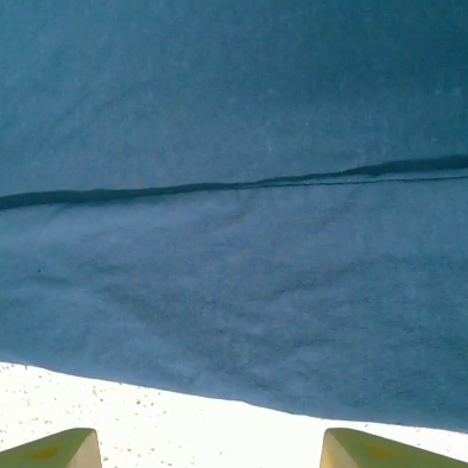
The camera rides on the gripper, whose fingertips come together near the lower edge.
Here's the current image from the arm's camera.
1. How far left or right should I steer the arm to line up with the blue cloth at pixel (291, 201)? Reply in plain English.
About 37 millimeters right.
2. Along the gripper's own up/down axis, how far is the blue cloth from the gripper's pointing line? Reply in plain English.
13 millimeters up in the wrist view.
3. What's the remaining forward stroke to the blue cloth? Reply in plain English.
128 millimeters forward.
